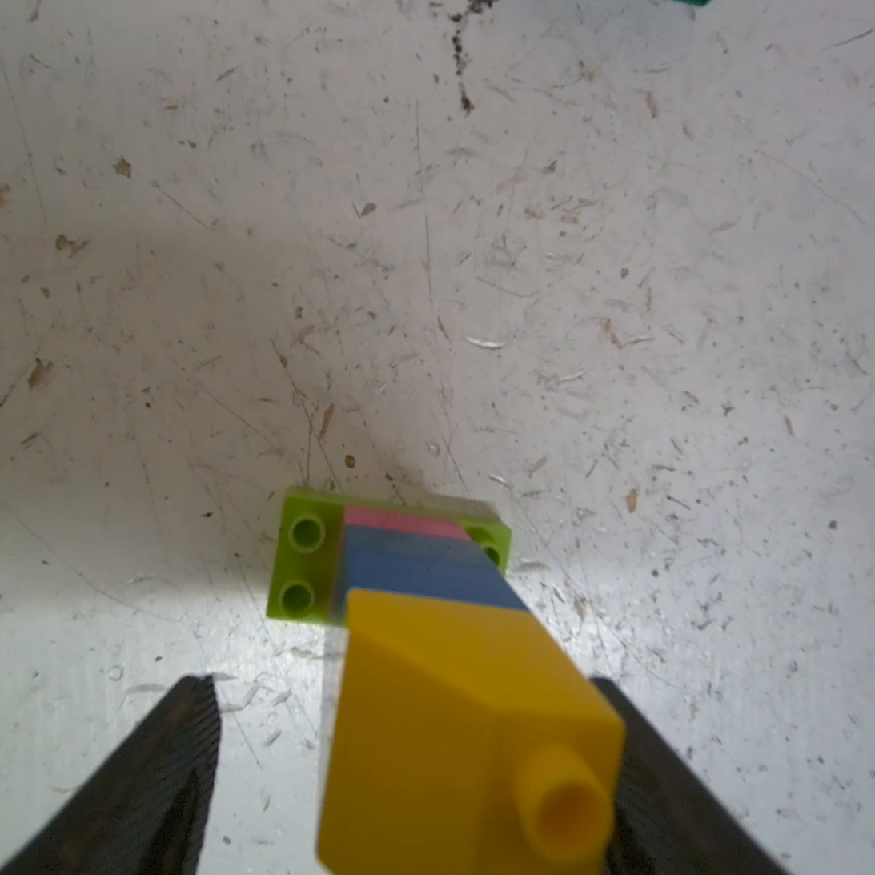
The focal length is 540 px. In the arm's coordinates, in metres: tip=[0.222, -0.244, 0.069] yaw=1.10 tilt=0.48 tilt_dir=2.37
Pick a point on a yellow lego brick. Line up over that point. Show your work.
Yellow lego brick: pixel (475, 755)
Spot straight below the gripper: (396, 708)
Gap right in the image ≈ 0.003 m
Gap up in the image ≈ 0.015 m (as if seen from straight overhead; perspective puts the point's pixel below the landing spot)
Image right, in the arm's axes = (cos(yaw), sin(yaw)) = (cos(1.10), sin(1.10)) = (0.454, 0.891)
Image up, in the arm's axes = (-sin(yaw), cos(yaw)) = (-0.891, 0.454)
Move = gap right · image right + gap up · image up = 0.003 · (0.454, 0.891) + 0.015 · (-0.891, 0.454) = (-0.012, 0.009) m
New position = tip + move = (0.222, -0.244) + (-0.012, 0.009) = (0.210, -0.235) m
Distance to move = √((-0.012)² + 0.009²) = 0.015 m
Lined up already (within 0.02 m)? 0.015 < 0.02, so yes
